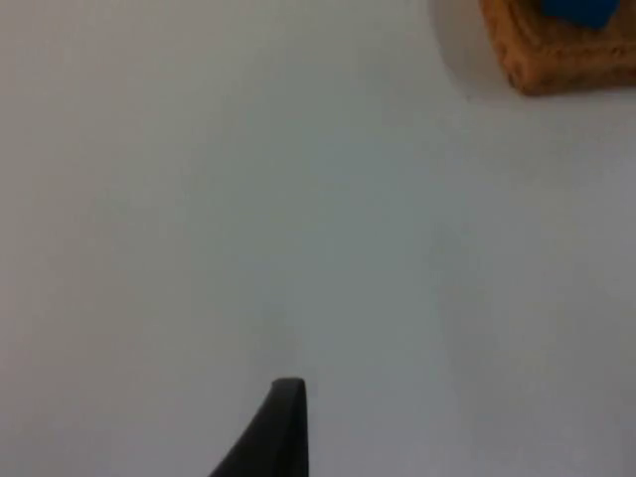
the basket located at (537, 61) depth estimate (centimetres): 39.7
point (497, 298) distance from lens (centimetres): 40.6
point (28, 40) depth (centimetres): 45.6
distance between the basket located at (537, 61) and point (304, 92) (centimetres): 16.3
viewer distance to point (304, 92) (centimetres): 45.6
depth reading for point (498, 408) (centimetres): 37.5
